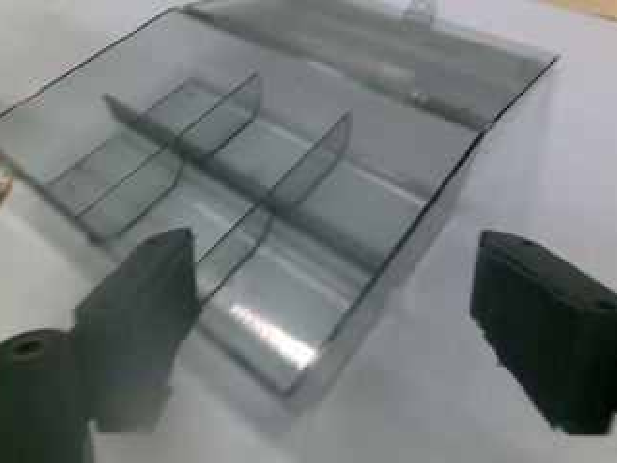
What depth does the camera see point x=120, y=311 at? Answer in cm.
6.5 centimetres.
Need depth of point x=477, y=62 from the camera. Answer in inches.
10.0 inches.
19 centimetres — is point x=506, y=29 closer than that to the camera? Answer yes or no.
No.
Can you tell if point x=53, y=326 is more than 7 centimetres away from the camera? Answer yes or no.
Yes.
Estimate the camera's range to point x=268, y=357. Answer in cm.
16.1 centimetres.
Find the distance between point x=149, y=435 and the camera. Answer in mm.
148 millimetres.
